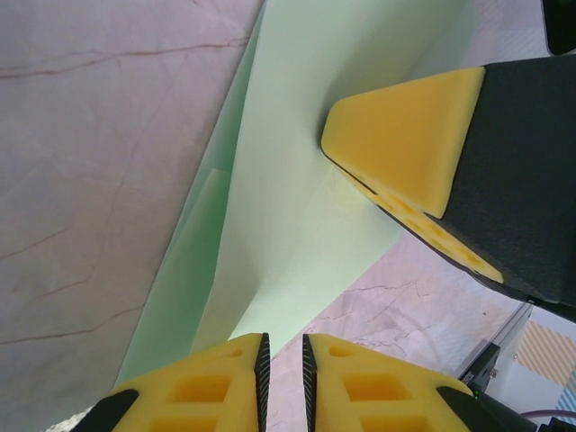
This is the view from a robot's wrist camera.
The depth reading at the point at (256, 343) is 8.2 cm.
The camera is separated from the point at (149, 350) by 8.7 cm.
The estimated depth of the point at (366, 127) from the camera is 9.1 cm.
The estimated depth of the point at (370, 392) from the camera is 7.2 cm.
